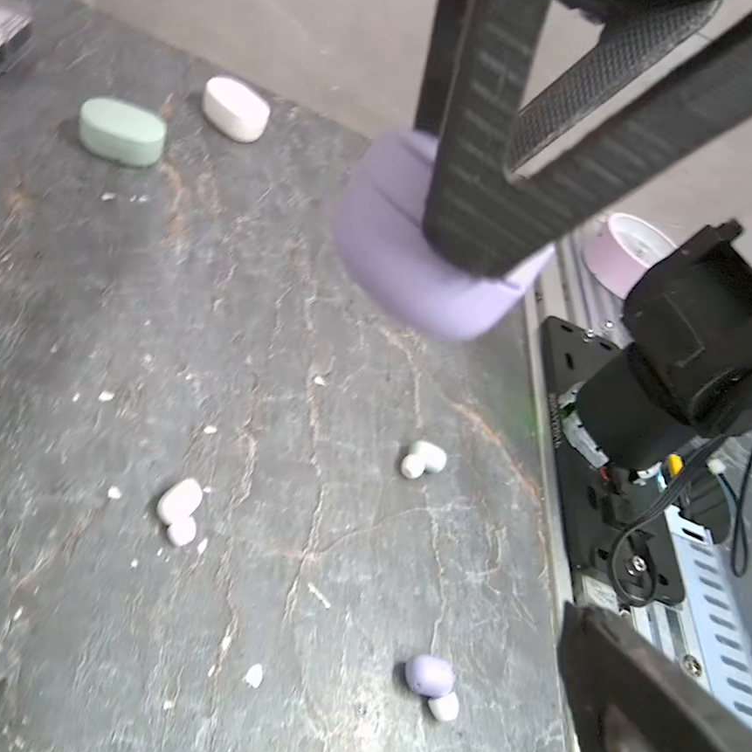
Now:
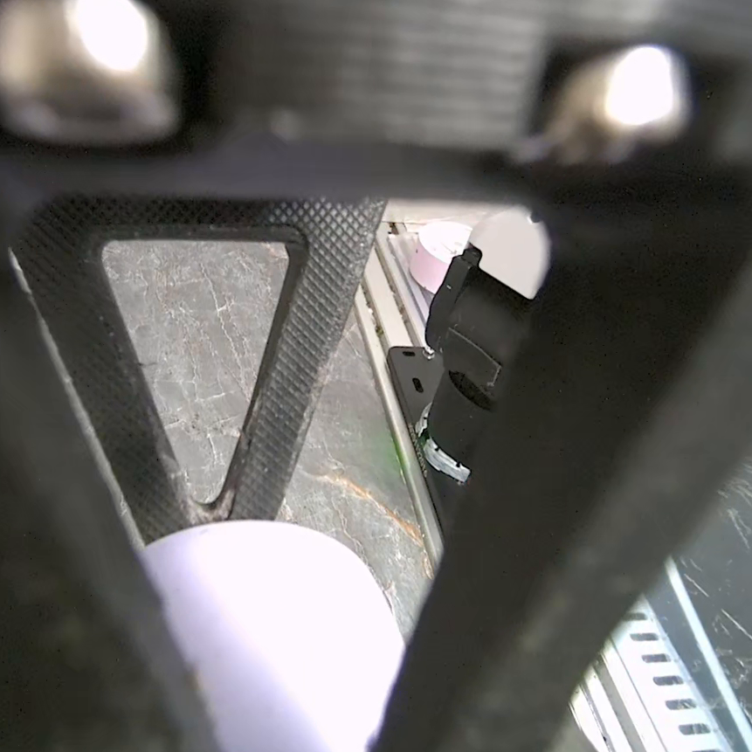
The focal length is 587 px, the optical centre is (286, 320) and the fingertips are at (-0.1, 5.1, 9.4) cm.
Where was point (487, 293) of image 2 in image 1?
[721, 271]
